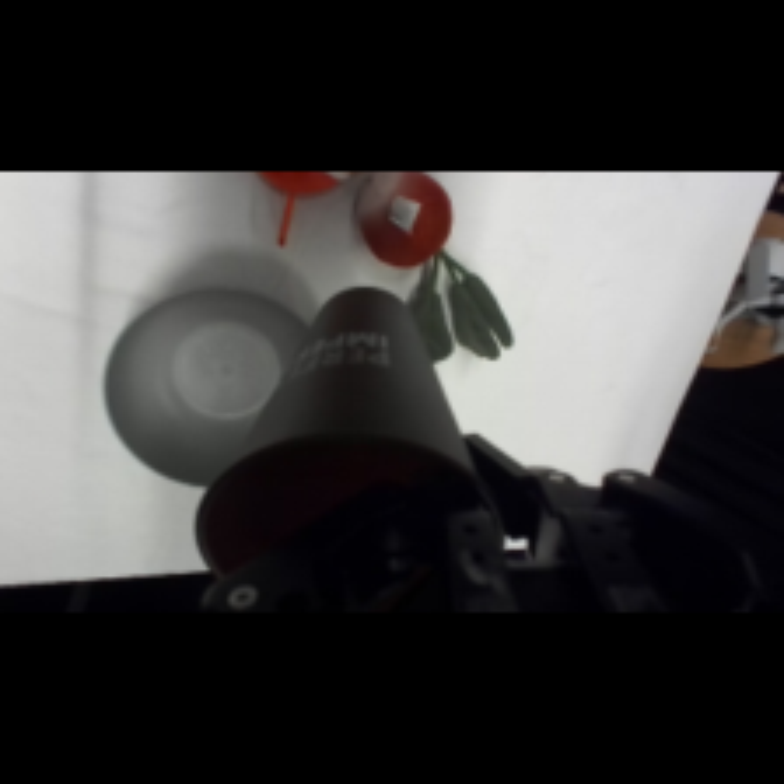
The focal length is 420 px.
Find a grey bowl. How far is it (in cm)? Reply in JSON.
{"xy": [190, 383], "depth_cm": 38.8}
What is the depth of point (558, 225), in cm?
45.2
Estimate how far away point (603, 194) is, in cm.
45.5
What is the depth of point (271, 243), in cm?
37.4
